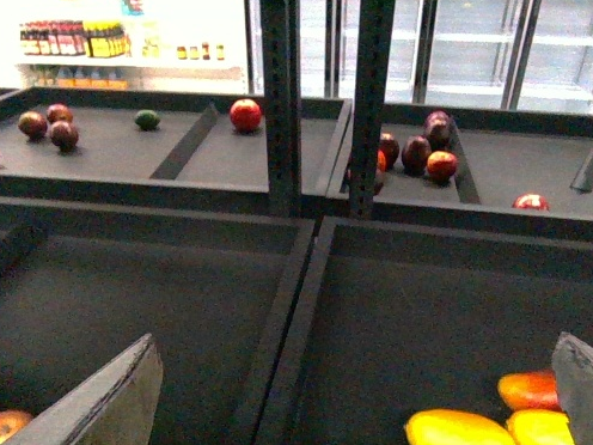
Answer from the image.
Where along the depth axis is the spot at (101, 424), counting from the camera, in centimetres? Just the number. -> 7.6
Which is nearer in depth, the small green fruit seen at (148, 119) or the spot at (305, 316)? -> spot at (305, 316)
How much deeper does the spot at (585, 189) sit in the image than the spot at (295, 363), in centimetres? Just the number. -> 51.3
camera distance: the spot at (454, 430) less than the spot at (79, 440)? Write 1 for yes and 0 for no. -> 0
